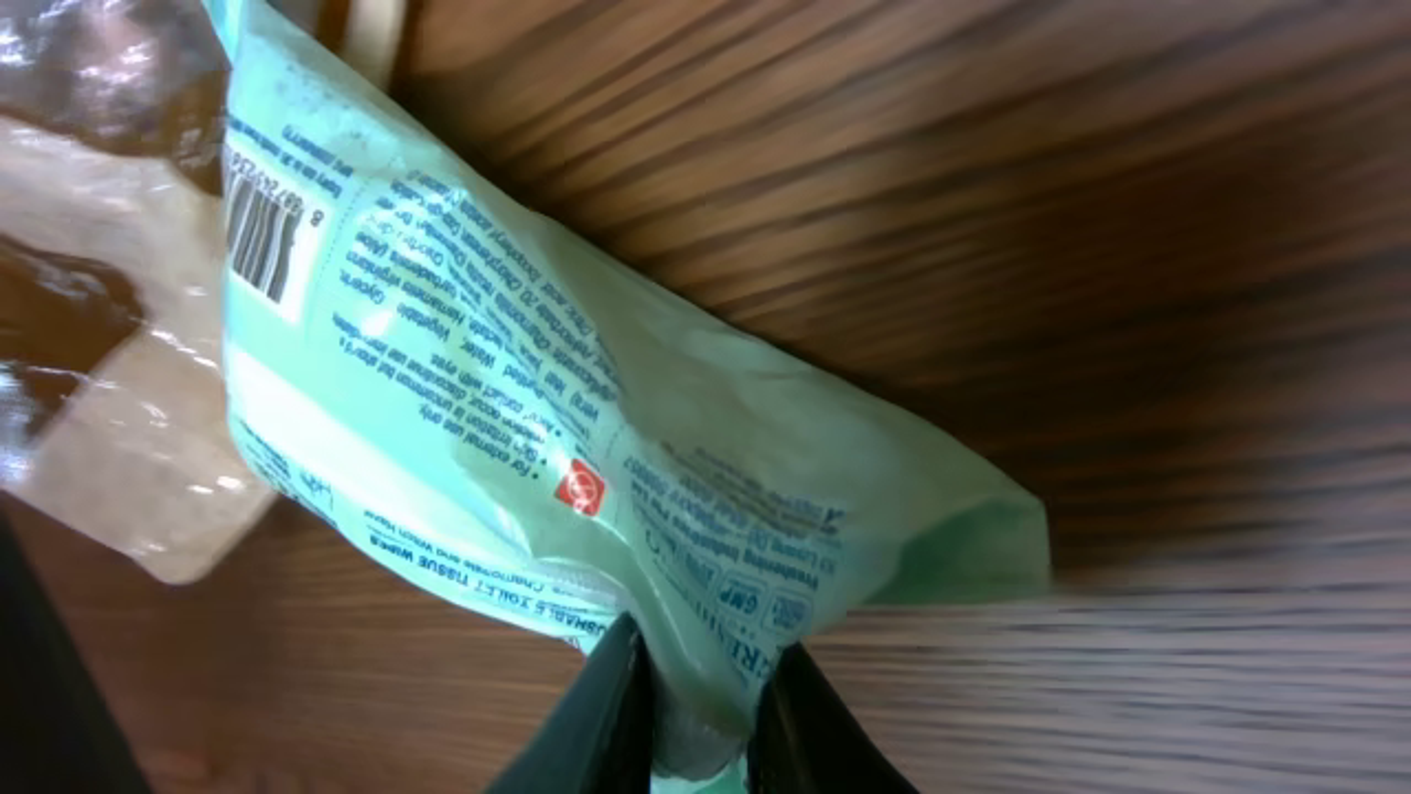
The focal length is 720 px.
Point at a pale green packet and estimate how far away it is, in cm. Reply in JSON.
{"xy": [565, 448], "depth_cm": 8.6}
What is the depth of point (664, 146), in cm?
10.2
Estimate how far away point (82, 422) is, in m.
0.145
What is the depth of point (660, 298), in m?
0.102
